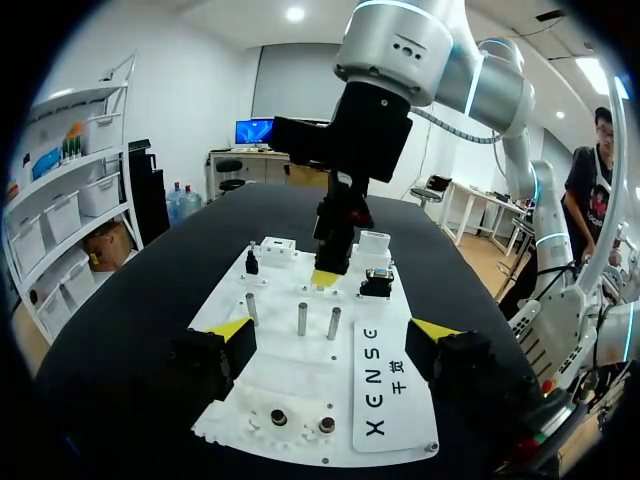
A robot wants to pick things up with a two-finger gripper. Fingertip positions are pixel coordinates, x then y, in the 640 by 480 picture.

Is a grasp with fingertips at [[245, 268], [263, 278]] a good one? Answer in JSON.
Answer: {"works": true}

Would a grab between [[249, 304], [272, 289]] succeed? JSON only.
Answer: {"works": false, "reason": "misses"}

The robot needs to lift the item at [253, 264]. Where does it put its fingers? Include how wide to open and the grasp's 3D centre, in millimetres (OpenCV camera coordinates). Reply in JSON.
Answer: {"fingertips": [[239, 270], [267, 274]], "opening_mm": 40, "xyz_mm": [-101, 38, 264]}

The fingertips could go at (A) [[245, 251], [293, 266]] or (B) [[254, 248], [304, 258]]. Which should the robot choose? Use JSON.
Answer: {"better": "B", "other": "slips"}

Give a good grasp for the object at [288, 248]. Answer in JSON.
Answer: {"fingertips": [[255, 249], [301, 255]]}

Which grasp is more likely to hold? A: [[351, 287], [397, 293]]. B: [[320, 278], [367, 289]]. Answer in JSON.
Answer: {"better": "A", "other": "finger_hits_object"}

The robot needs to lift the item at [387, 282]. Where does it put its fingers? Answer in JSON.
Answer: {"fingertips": [[351, 285], [398, 296]]}

